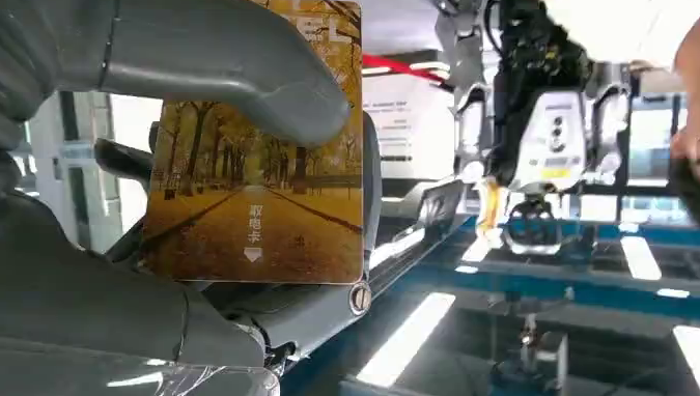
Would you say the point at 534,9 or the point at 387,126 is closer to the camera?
the point at 534,9

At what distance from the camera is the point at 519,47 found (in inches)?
66.85

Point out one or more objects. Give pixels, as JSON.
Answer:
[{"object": "card", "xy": [255, 149]}]

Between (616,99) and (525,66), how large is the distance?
0.378 metres

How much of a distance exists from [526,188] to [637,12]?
1.041 metres

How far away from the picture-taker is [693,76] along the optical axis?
0.690 m

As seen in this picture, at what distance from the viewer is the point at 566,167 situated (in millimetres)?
1695

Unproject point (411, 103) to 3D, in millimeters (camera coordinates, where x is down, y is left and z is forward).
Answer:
(-1545, -982, 7349)

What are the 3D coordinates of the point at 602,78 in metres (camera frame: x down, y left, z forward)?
(-0.471, -0.986, 1.793)

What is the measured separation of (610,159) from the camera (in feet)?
5.955

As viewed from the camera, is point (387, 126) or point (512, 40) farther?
point (387, 126)

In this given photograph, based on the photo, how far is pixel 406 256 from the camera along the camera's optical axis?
4.824 meters

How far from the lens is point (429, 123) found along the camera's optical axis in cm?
723.8

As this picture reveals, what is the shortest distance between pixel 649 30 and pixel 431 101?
6603 mm

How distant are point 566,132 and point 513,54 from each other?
35.4cm

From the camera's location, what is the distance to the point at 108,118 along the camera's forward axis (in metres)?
2.811

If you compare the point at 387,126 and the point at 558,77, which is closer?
the point at 558,77

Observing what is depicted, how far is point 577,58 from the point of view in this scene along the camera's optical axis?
67.29 inches
